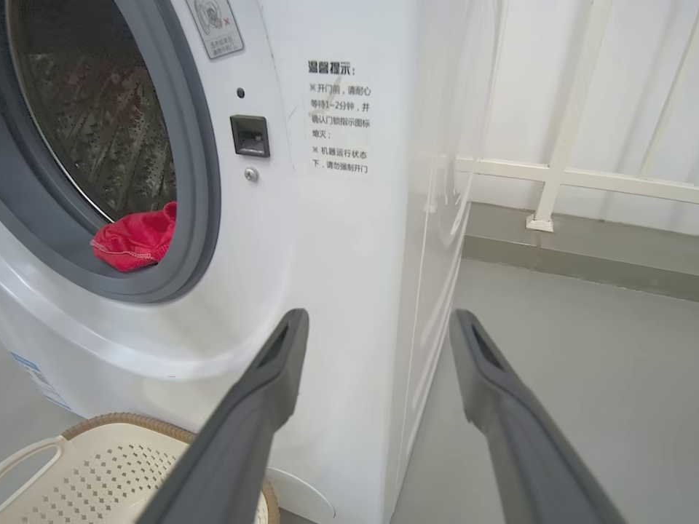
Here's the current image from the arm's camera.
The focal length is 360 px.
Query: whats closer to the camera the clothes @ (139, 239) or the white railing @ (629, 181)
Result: The clothes.
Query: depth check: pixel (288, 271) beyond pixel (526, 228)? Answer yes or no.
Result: No.
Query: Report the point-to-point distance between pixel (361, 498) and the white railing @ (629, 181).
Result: Roughly 104.0cm.
